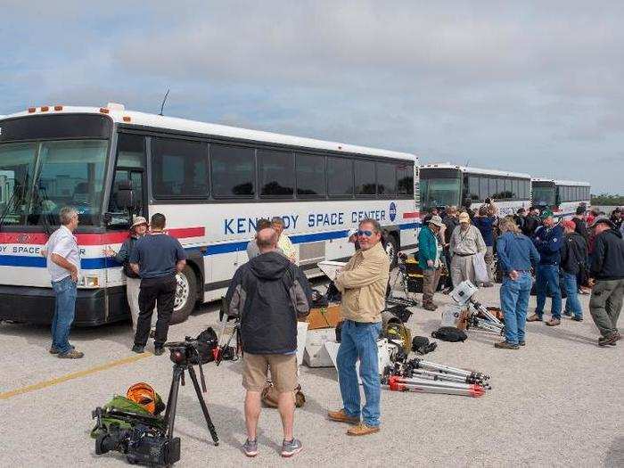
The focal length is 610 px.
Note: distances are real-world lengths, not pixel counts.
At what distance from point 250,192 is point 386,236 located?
5104 mm

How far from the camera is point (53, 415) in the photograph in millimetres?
6035

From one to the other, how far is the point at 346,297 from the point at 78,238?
474 centimetres

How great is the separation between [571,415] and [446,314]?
385cm

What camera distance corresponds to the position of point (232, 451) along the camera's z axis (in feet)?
17.1

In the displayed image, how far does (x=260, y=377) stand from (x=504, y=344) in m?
4.93

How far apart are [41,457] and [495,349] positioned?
20.0ft

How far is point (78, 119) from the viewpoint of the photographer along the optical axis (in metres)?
8.97

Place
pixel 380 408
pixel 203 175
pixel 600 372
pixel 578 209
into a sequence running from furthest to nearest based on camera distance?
1. pixel 578 209
2. pixel 203 175
3. pixel 600 372
4. pixel 380 408

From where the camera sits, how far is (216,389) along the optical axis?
22.6 feet

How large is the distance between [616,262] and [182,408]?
6.57 meters

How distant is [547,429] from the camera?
574cm

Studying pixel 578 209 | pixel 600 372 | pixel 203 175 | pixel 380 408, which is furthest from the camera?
pixel 578 209

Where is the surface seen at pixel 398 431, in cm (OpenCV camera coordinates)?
(81, 184, 568)

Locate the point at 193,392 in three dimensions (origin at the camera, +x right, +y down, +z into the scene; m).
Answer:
(-1.31, 1.76, 6.77)

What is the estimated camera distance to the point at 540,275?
1065 centimetres

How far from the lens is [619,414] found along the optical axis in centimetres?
616

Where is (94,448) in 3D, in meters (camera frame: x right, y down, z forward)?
(-1.88, 1.86, 5.29)

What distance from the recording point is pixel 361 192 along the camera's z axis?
52.2 feet

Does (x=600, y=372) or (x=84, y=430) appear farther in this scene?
(x=600, y=372)

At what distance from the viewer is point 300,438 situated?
18.1 feet

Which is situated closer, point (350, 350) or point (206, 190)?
point (350, 350)

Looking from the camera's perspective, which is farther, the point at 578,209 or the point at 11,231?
the point at 578,209
